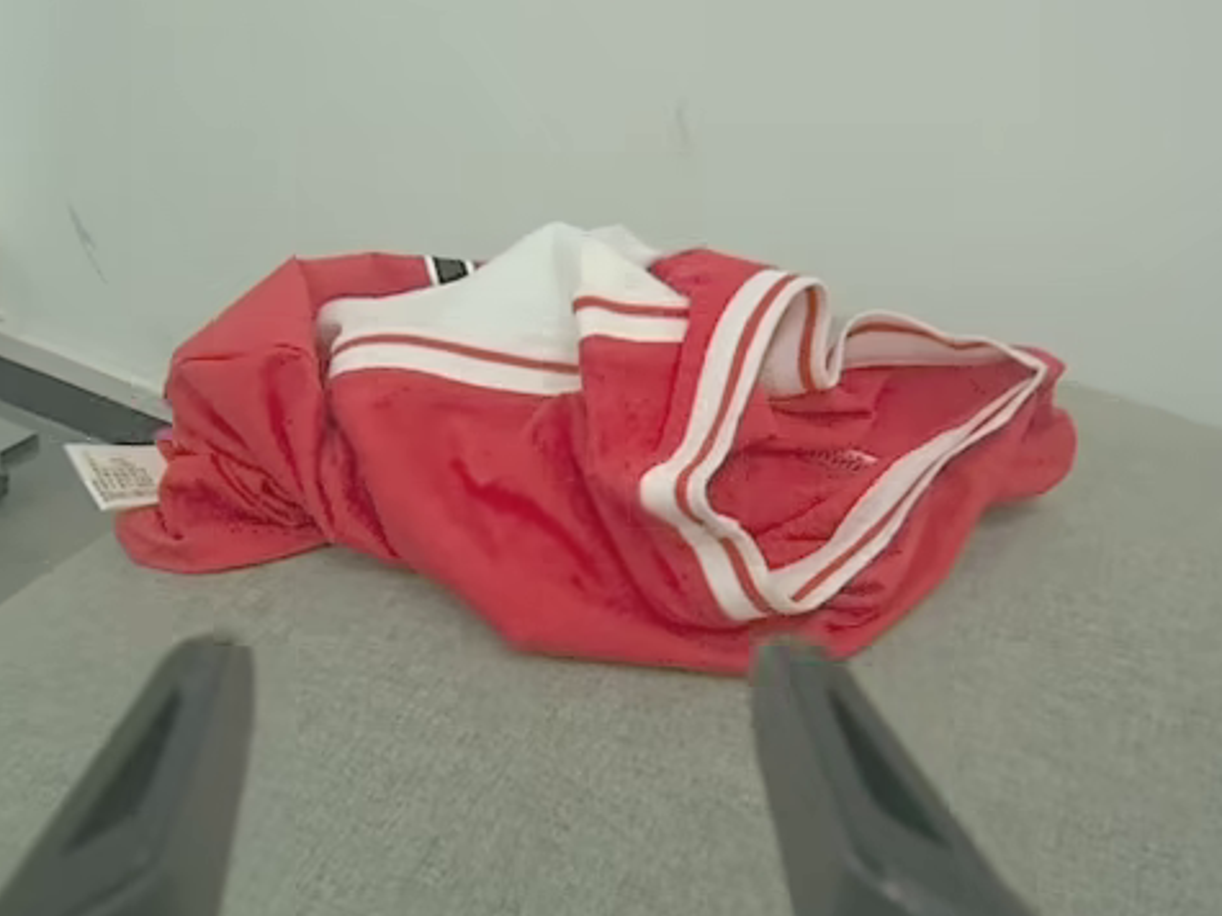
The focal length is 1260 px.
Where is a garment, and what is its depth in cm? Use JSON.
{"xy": [618, 430], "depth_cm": 32.4}
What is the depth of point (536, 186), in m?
0.776
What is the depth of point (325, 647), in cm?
32.1
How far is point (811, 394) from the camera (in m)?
0.362
